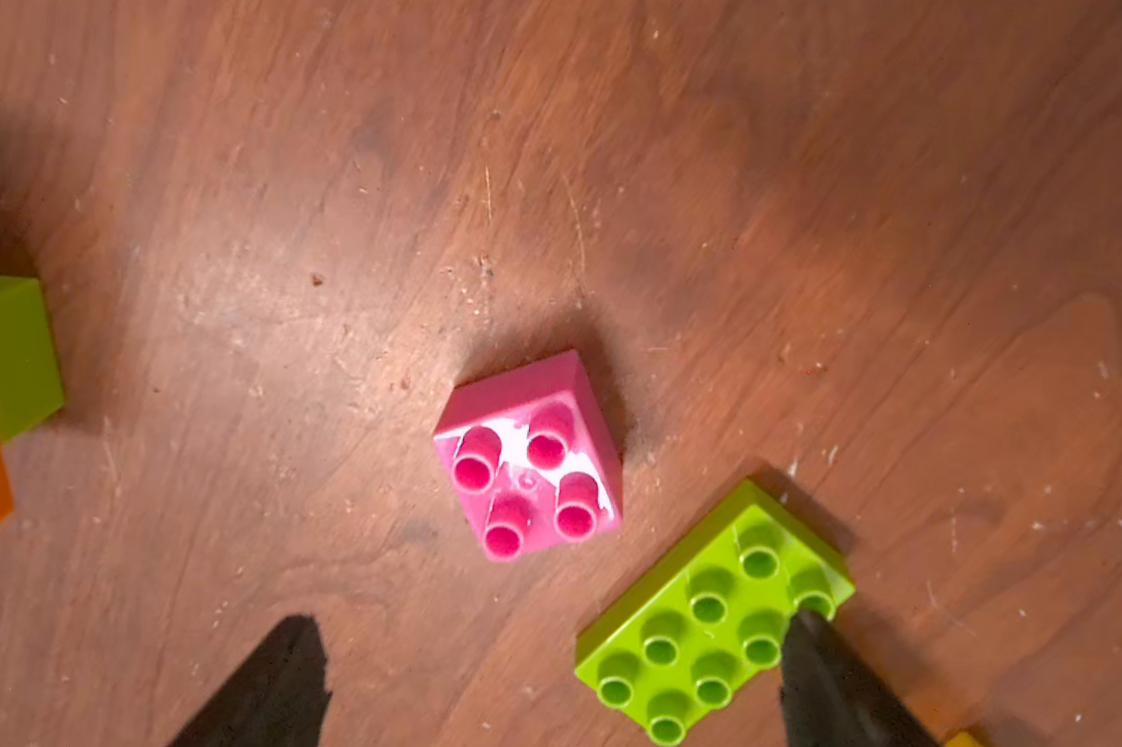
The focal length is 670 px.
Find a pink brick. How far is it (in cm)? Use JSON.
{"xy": [524, 445], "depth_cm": 13.9}
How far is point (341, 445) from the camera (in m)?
0.166
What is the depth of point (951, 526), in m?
0.156
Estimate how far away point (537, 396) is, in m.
0.136
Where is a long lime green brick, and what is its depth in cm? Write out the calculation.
Pixel: (691, 631)
Edge pixels: (614, 708), (809, 529)
Size in the image = sqrt((809 - 614)**2 + (708 - 529)**2) = 265 px
Actual size ~ 6.3 cm
Distance = focal length * actual size / size in the image = 670 * 6.3 / 265 = 15.9 cm
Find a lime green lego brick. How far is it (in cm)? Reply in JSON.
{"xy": [5, 299], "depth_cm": 15.2}
